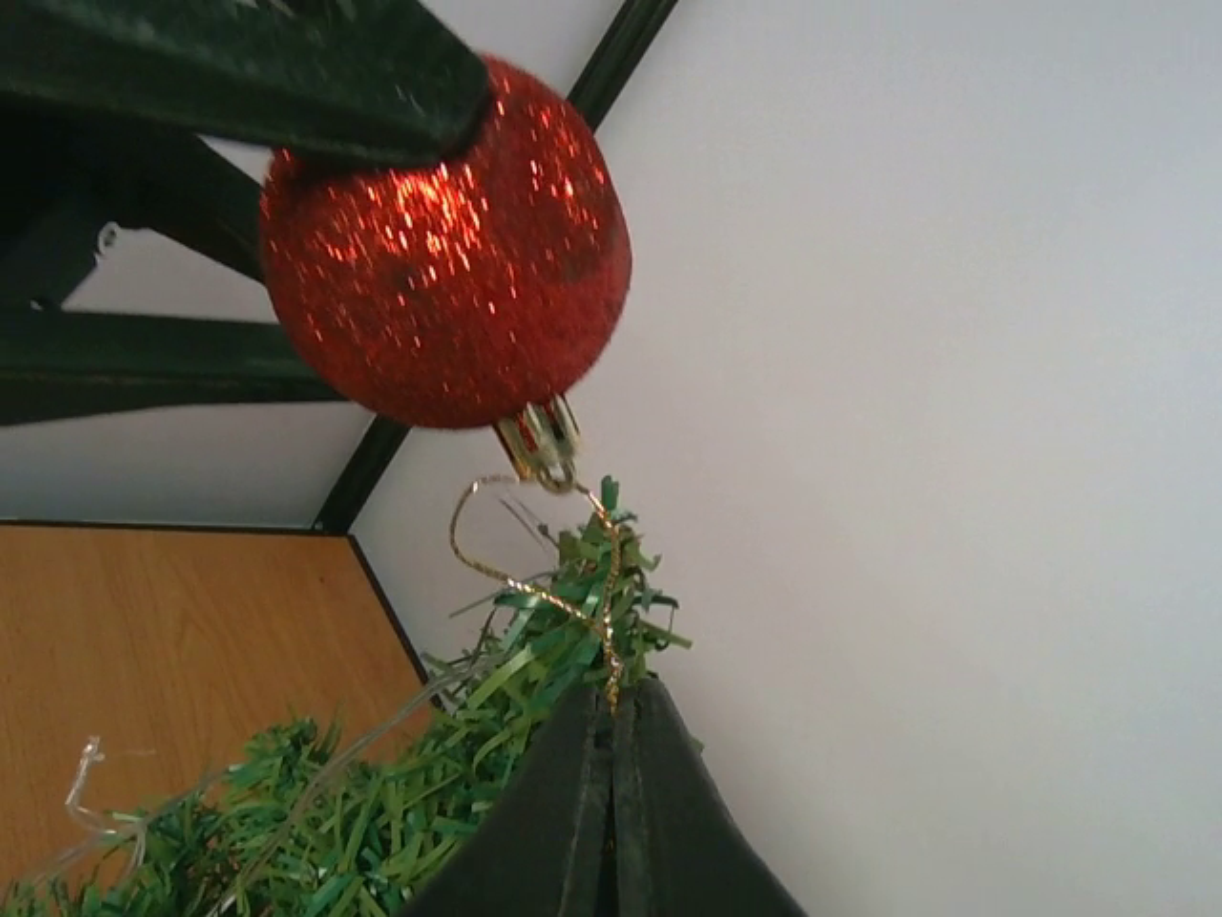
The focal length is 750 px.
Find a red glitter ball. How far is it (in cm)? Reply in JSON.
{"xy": [451, 295], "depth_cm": 8.5}
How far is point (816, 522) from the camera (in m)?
0.542
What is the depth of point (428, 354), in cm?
8.8
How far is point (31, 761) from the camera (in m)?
0.477
